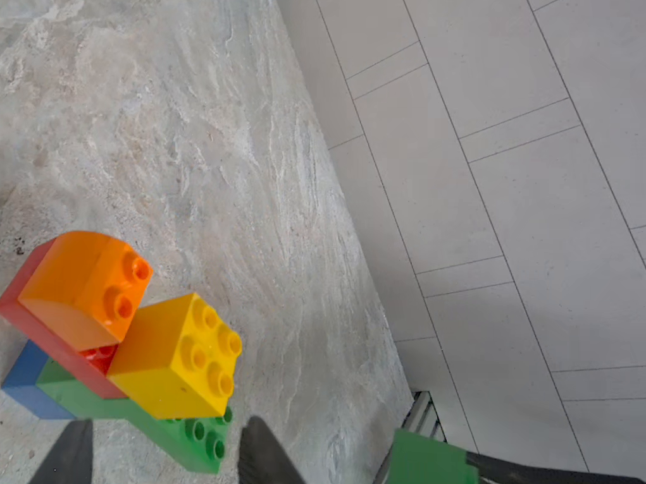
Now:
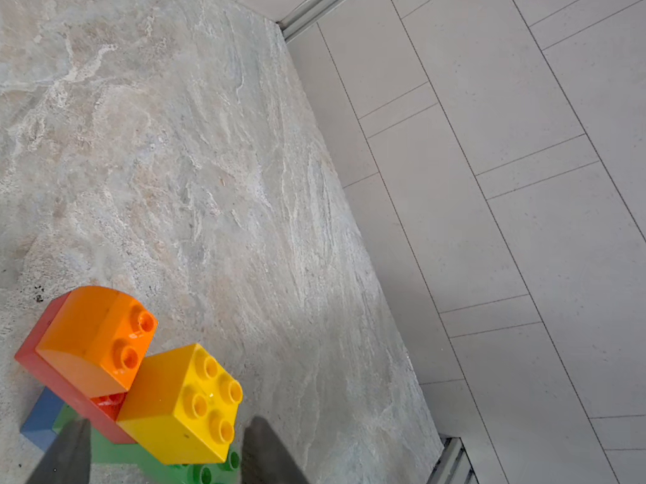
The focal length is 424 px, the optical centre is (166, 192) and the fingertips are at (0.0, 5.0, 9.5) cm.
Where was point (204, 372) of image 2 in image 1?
[203, 322]
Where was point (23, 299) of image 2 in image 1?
[2, 251]
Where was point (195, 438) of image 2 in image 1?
[193, 392]
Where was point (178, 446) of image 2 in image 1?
[173, 400]
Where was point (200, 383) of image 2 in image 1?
[198, 334]
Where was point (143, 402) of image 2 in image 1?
[136, 355]
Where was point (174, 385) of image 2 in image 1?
[171, 336]
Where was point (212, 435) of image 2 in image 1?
[211, 388]
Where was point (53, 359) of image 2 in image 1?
[38, 310]
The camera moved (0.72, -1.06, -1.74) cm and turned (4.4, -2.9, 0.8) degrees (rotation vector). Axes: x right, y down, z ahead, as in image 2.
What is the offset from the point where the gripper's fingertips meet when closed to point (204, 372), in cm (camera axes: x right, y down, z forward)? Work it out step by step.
Same point in image 1: (203, 322)
Lens distortion: small
Without the rotation = (203, 322) rotated by (-4.4, 2.9, -0.8) degrees = (228, 359)
Shift in x = 228 - 204 = 24 px
Pixels from centre = 228 - 166 = 62 px
Depth = (focal length * move right - pixels from centre * move ahead) / shift = (424 * 0.72 - 62 * (-1.74)) / 24 = (305.28 - (-107.88)) / 24 = 413.16 / 24 = 17.2 cm
Right of the camera ≈ 1.5 cm
Down from the camera ≈ 6.8 cm
From the fingertips = (right, down, depth) - fingertips = (1.5, 6.8, 17.2) - (0.0, 5.0, 9.5) = (1.5, 1.8, 7.7) cm
Between the fingers? no
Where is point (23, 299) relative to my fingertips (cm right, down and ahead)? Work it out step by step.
Same point in image 1: (2, 251)
Lens distortion: small, but non-square pixels can throw off triangulation
Depth by eye ≈ 27.3 cm
Right of the camera ≈ -9.2 cm
Down from the camera ≈ 6.4 cm
From the fingertips = (right, down, depth) - fingertips = (-9.2, 6.4, 27.3) - (0.0, 5.0, 9.5) = (-9.2, 1.4, 17.8) cm
Between the fingers? no
